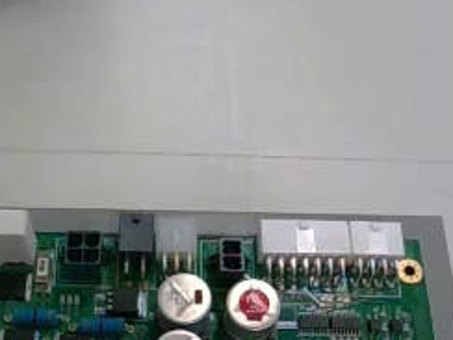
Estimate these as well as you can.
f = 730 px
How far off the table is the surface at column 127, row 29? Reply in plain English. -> The surface at column 127, row 29 is 0.0 cm above the table.
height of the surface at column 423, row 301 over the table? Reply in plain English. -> Relative to the table, the height of the surface at column 423, row 301 is 14.0 cm.
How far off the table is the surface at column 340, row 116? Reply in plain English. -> Measured up from the table, the surface at column 340, row 116 is at 0.0 cm.
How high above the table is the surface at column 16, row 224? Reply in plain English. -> Measured up from the table, the surface at column 16, row 224 is at 16.4 cm.
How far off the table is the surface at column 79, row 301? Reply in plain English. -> The surface at column 79, row 301 is 14.1 cm above the table.
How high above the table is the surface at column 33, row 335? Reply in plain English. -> The surface at column 33, row 335 is 14.1 cm above the table.
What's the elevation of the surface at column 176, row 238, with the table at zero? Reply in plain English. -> Measured up from the table, the surface at column 176, row 238 is at 14.9 cm.
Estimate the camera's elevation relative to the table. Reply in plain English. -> The lens's height over the table is 37.4 cm.
